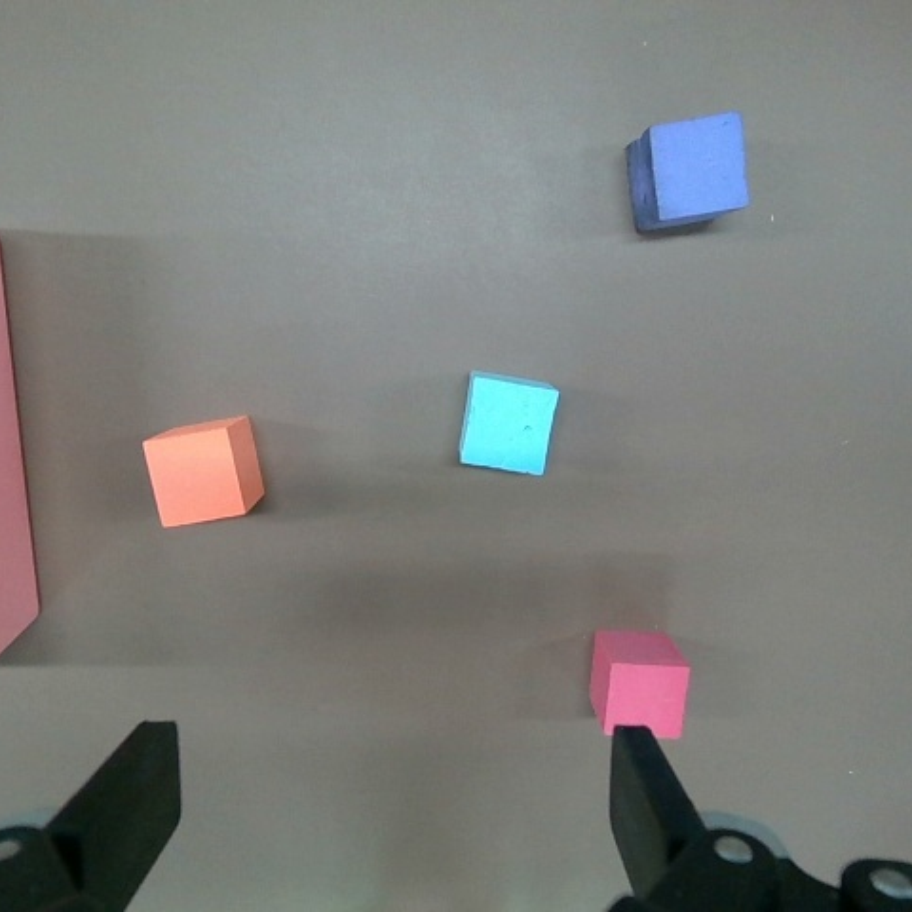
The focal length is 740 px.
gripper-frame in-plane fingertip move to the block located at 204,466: Left: 0.154 m and up: 0.031 m
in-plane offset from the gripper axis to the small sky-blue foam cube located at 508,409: Right: 0.052 m and up: 0.070 m
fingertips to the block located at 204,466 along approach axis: 0.340 m
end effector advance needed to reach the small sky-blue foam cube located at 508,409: 0.340 m
